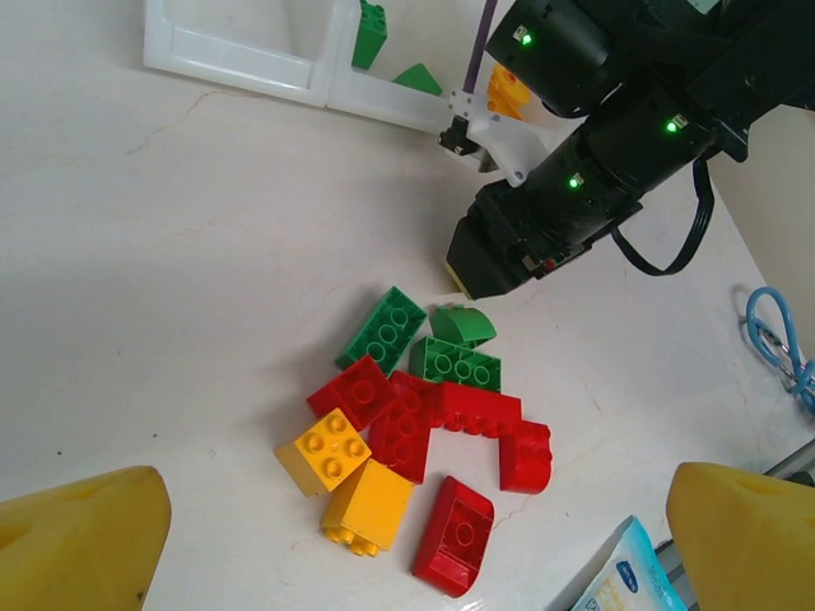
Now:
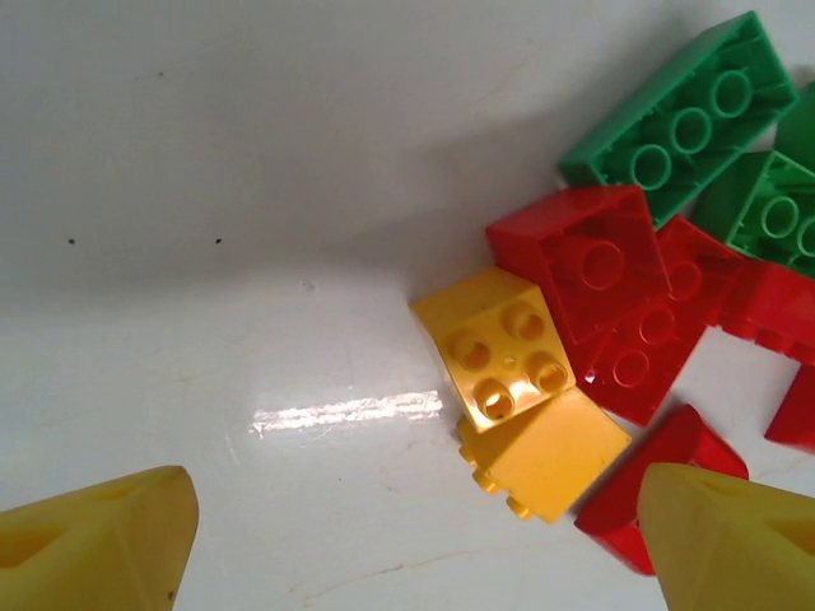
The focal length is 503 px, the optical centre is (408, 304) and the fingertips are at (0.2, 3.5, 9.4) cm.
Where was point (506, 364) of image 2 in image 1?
[333, 448]
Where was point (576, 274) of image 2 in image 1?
[353, 397]
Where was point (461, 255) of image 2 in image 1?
[297, 418]
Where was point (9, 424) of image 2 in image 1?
out of view
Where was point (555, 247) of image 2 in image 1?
[340, 387]
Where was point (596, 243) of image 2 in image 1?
[358, 382]
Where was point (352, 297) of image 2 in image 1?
[240, 454]
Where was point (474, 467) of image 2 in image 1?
[339, 545]
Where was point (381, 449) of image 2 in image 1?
[274, 555]
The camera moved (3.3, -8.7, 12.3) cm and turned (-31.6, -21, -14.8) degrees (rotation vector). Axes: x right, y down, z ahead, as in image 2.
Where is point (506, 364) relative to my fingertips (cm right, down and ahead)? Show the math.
In image 1: (333, 448)
Lens distortion: small
Corrected for the turn = (333, 448) rotated by (31.6, 21, 14.8) degrees = (525, 164)
Disparity in y = 164 - 364 = -200 px
Pixels from centre = 164 - 304 = -140 px
Depth = (focal length * move down - pixels from centre * move ahead) / disparity = (503 * (-8.7) - (-140) * 12.3) / (-200) = (-4376.1 - (-1722)) / (-200) = -2654.1 / (-200) = 13.3 cm
Right of the camera = (x - centre x) * depth / focal length = (506 - 408) * 13.3 / 503 = 2.6 cm
Down from the camera = (y - centre y) * depth / focal length = (364 - 304) * 13.3 / 503 = 1.6 cm
From the fingertips = (right, down, depth) - fingertips = (2.6, 1.6, 13.3) - (0.2, 3.5, 9.4) = (2.4, -1.9, 3.9) cm
Between the fingers? no
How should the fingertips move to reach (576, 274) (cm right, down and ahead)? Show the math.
In image 1: (353, 397)
Lens distortion: small
Corrected for the turn = (353, 397) rotated by (31.6, 21, 14.8) degrees = (561, 115)
Disparity in y = 115 - 274 = -159 px
Pixels from centre = 115 - 304 = -189 px
Depth = (focal length * move down - pixels from centre * move ahead) / disparity = (503 * (-8.7) - (-189) * 12.3) / (-159) = (-4376.1 - (-2324.7)) / (-159) = -2051.4 / (-159) = 12.9 cm
Right of the camera = (x - centre x) * depth / focal length = (576 - 408) * 12.9 / 503 = 4.3 cm
Down from the camera = (y - centre y) * depth / focal length = (274 - 304) * 12.9 / 503 = -0.8 cm
From the fingertips = (right, down, depth) - fingertips = (4.3, -0.8, 12.9) - (0.2, 3.5, 9.4) = (4.1, -4.3, 3.5) cm
Between the fingers? no
